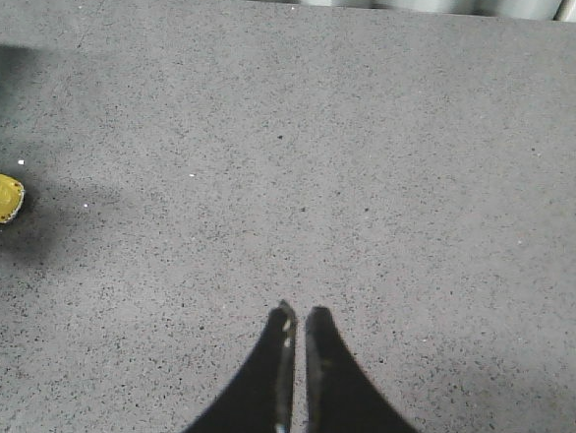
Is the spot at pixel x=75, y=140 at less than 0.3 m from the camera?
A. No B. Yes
A
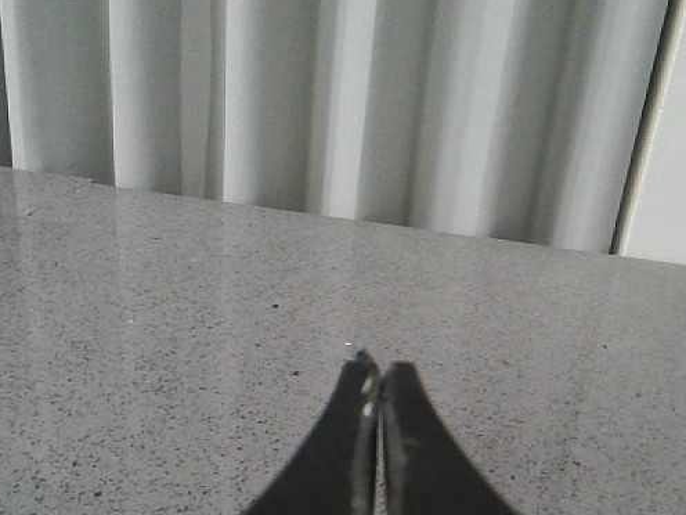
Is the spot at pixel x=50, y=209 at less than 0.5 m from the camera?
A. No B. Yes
A
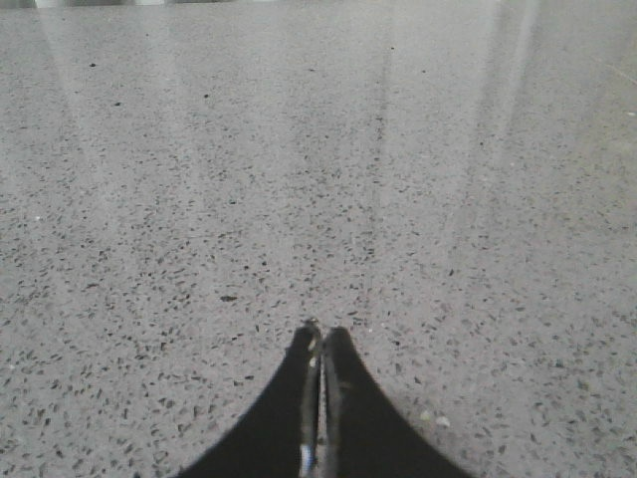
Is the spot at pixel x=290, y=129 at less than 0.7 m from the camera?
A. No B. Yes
B
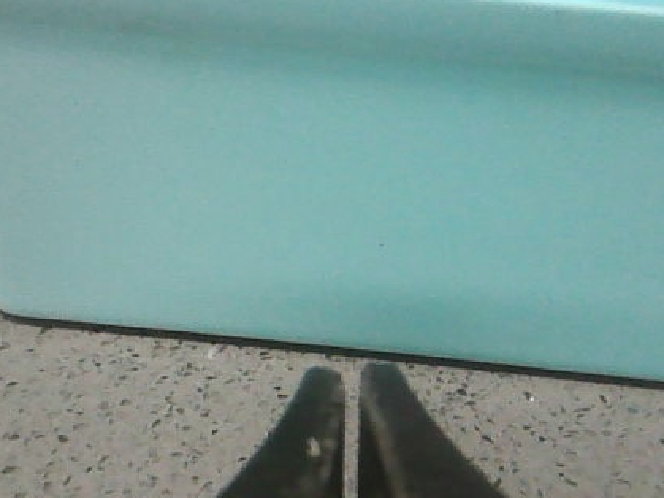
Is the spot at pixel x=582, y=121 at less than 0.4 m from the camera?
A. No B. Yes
B
